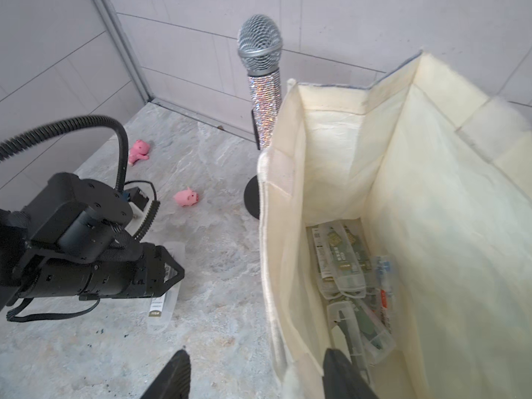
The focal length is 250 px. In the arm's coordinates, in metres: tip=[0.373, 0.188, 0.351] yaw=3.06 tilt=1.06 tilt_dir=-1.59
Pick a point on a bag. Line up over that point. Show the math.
Bag: pixel (413, 155)
Where the gripper would land: (281, 388)
Error right in the picture ≈ 0.164 m
Error up in the picture ≈ 0.203 m
Picture right, in the arm's axes = (cos(yaw), sin(yaw)) = (cos(3.06), sin(3.06)) = (-0.997, 0.082)
Picture up, in the arm's axes = (-sin(yaw), cos(yaw)) = (-0.082, -0.997)
Move = error right · picture right + error up · picture up = 0.164 · (-0.997, 0.082) + 0.203 · (-0.082, -0.997) = (-0.180, -0.189) m
Target = tip + move = (0.373, 0.188) + (-0.180, -0.189) = (0.193, -0.001) m
Distance to move = √((-0.180)² + (-0.189)²) = 0.261 m
Lined up before the move (within 0.02 m)? 0.261 ≥ 0.02, so no
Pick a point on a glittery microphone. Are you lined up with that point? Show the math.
Glittery microphone: pixel (259, 36)
Where the gripper would land: (281, 388)
Error right in the picture ≈ -0.002 m
Error up in the picture ≈ 0.279 m
Picture right, in the arm's axes = (cos(yaw), sin(yaw)) = (cos(3.06), sin(3.06)) = (-0.997, 0.082)
Picture up, in the arm's axes = (-sin(yaw), cos(yaw)) = (-0.082, -0.997)
Move = error right · picture right + error up · picture up = -0.002 · (-0.997, 0.082) + 0.279 · (-0.082, -0.997) = (-0.021, -0.278) m
Target = tip + move = (0.373, 0.188) + (-0.021, -0.278) = (0.352, -0.090) m
Distance to move = √((-0.021)² + (-0.278)²) = 0.279 m
Lined up (within 0.02 m)? 0.279 ≥ 0.02, so no
